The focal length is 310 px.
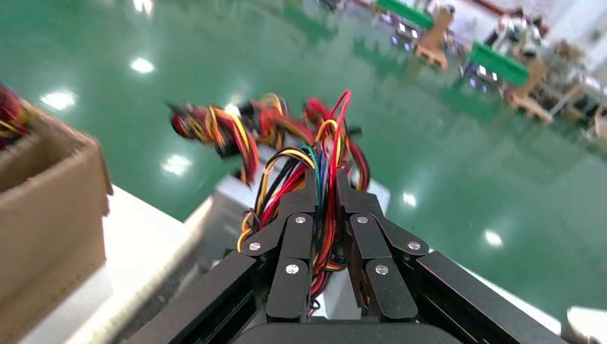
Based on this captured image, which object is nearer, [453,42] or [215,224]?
[215,224]

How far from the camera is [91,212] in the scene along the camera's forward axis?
0.427m

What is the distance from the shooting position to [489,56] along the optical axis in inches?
136.11

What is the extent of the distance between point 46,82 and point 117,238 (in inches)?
57.51

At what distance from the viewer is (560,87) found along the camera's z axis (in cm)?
382.8

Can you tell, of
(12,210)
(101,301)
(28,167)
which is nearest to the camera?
(12,210)

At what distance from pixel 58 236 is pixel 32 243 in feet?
0.105

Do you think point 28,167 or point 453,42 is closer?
point 28,167

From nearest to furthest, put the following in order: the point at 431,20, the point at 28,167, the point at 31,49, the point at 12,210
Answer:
1. the point at 12,210
2. the point at 28,167
3. the point at 31,49
4. the point at 431,20

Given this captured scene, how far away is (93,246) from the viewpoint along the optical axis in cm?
47.6

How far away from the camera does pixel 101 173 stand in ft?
1.339

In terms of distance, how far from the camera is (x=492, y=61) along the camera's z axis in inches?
137.02

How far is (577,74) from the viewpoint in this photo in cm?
371.1

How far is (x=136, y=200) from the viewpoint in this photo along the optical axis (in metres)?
0.657

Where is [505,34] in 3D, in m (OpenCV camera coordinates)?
(2.269, -1.597, 3.506)

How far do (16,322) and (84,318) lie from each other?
8.7 centimetres

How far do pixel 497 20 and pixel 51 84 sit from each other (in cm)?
423.8

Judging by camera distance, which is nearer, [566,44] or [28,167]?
[28,167]

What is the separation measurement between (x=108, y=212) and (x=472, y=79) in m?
4.069

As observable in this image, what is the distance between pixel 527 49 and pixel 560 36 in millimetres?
537

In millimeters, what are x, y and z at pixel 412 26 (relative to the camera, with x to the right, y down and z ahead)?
(1166, -1619, 3380)

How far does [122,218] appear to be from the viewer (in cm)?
61.8

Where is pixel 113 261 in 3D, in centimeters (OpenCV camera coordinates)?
(-34.5, 15.4, 55.7)
